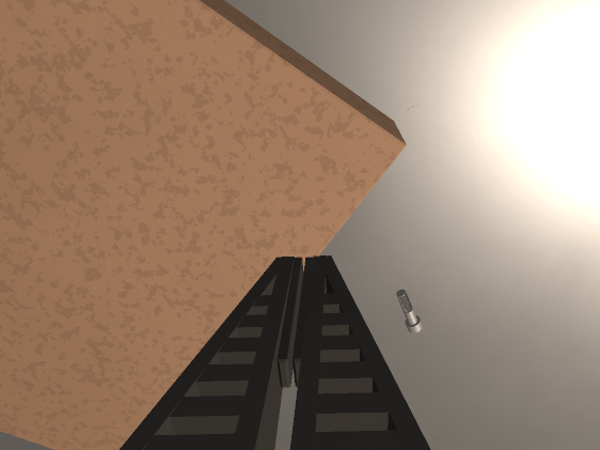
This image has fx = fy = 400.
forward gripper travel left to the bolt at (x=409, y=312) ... 3 inches
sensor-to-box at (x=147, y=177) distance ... 5 inches
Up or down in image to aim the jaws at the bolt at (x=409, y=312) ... down
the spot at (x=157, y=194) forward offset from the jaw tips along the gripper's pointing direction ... 2 inches
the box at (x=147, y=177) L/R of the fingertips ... left
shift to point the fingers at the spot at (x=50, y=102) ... left by 3 inches, up by 1 inch
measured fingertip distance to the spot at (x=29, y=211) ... 4 inches
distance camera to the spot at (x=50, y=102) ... 5 inches
